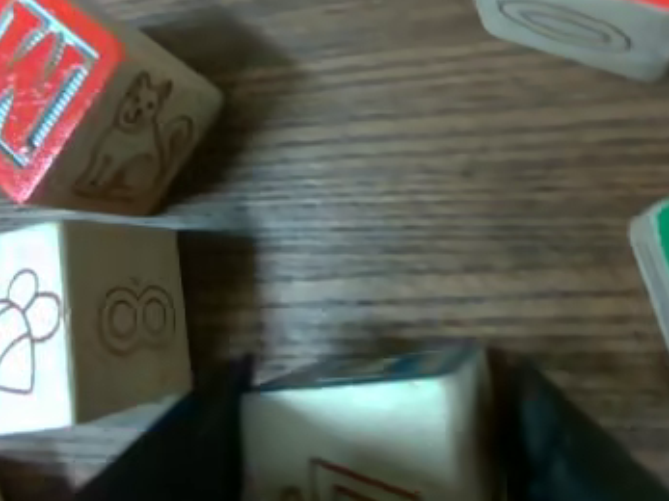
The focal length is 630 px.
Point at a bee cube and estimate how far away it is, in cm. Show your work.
Position in the image: (47, 326)
Opposite edges: (40, 223), (61, 428)
Size in the image = √((61 - 40)² + (428 - 223)²) = 206 px
True size ≈ 3.0 cm
Distance = focal length · true size / size in the image = 630 · 3.0 / 206 = 9.2 cm
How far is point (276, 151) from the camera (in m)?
0.118
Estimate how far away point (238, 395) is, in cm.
8.5
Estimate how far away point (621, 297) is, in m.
0.096
